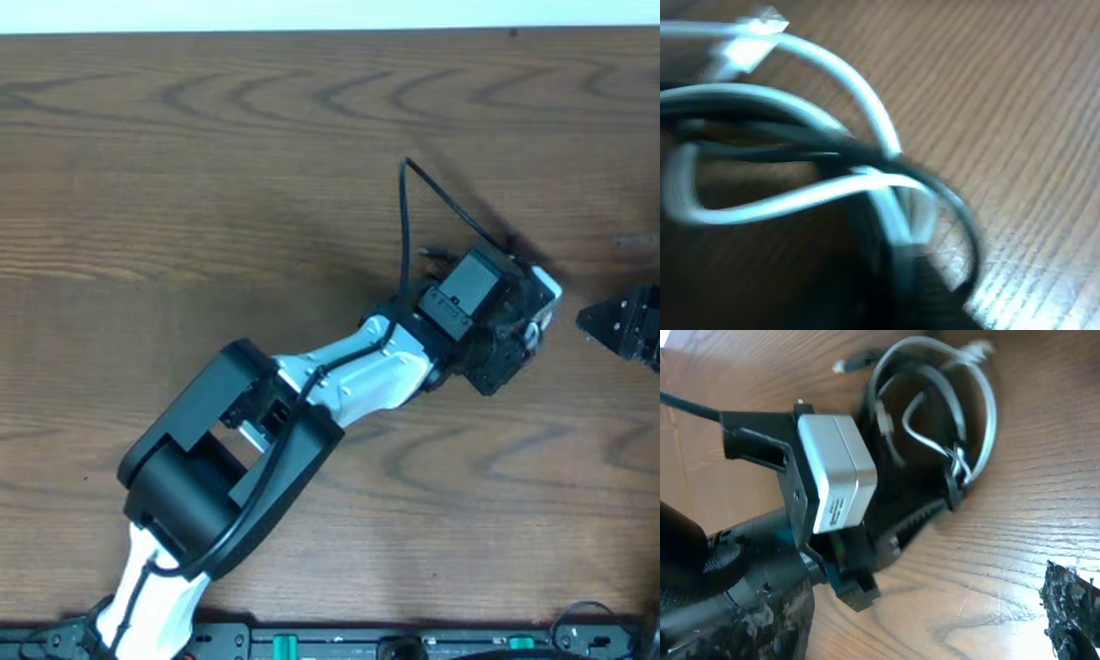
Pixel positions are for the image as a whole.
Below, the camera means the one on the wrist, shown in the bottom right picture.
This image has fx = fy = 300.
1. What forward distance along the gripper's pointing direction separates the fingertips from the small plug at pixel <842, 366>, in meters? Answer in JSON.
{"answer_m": 0.252}
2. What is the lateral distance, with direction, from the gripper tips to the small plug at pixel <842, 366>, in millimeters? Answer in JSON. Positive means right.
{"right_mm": -80}
